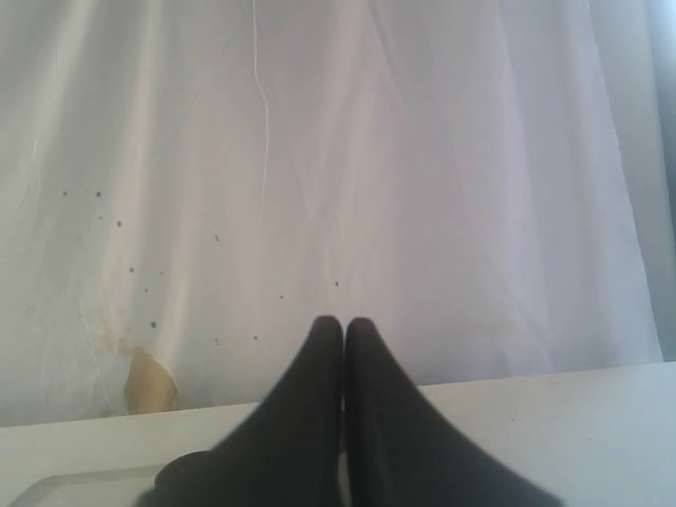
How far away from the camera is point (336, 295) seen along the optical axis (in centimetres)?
82.6

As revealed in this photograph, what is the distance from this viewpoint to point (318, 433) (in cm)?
7.1

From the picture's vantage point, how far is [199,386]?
0.912 metres

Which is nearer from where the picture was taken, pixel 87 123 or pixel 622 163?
pixel 622 163

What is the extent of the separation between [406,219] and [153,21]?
0.492m

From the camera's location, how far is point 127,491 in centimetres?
68.5

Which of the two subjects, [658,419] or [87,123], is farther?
[87,123]

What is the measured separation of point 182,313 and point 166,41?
43.9 cm

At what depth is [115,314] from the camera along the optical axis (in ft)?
3.023

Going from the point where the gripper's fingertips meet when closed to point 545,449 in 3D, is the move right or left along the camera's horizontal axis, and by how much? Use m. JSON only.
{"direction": "right", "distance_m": 0.227}

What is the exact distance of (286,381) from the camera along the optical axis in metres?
0.087

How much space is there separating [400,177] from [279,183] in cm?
18.9

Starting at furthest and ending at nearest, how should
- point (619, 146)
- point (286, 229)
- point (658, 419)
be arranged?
point (286, 229) → point (619, 146) → point (658, 419)

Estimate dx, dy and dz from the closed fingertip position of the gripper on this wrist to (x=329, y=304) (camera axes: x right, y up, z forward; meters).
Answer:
(-0.014, -0.084, 0.712)

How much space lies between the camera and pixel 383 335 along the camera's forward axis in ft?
2.691

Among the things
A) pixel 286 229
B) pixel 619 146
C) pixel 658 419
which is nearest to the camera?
pixel 658 419

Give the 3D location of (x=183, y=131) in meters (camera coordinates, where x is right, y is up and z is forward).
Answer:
(-0.244, 0.158, 0.831)

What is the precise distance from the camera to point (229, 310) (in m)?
0.875

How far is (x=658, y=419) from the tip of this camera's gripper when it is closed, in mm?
606

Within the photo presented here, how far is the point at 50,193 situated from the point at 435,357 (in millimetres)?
705

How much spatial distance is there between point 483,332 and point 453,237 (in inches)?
5.97

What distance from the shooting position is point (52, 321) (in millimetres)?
948

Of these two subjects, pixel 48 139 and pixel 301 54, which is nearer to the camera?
pixel 301 54

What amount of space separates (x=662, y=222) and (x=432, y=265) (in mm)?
321

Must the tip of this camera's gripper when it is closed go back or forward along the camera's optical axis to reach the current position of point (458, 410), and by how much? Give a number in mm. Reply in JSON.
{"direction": "forward", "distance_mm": 577}

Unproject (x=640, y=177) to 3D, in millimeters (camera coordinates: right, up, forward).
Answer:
(422, 74, 730)

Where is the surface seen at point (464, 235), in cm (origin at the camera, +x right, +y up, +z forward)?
(18.8, -0.6, 77.0)
